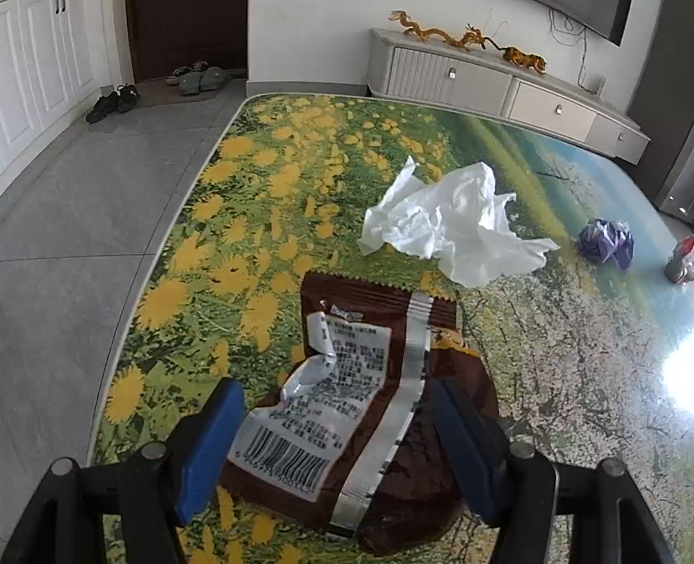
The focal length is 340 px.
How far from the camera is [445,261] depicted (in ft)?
0.601

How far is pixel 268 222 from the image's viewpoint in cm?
21.7

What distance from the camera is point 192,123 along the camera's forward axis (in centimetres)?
132.5

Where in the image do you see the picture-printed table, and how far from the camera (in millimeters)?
[243, 228], 211 millimeters

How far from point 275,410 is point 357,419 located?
1.24 inches

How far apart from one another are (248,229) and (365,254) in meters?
0.076

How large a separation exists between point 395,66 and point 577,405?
57.11 inches

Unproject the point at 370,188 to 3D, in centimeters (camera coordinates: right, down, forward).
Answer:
(1.8, -7.1, 25.2)

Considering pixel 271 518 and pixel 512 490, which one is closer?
pixel 512 490

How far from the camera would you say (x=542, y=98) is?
1310 millimetres

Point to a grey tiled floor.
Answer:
(26, 262)

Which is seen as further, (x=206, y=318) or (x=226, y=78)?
(x=226, y=78)

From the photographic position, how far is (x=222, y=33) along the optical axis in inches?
65.26

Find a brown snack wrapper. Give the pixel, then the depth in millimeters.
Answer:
(371, 407), 123 millimeters

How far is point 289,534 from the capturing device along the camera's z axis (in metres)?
0.104

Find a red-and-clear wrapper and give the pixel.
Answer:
[682, 262]

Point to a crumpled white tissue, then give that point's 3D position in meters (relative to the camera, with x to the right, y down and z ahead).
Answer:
(454,228), at (0.067, -0.034, 0.205)

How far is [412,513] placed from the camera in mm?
92

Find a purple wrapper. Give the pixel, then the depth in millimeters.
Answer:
(607, 243), 211 millimeters

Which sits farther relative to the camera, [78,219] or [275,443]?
[78,219]

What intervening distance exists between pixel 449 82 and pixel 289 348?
1528mm

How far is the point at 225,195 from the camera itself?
0.761ft

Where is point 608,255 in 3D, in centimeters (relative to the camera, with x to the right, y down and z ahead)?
(21.0, -2.3, 21.4)
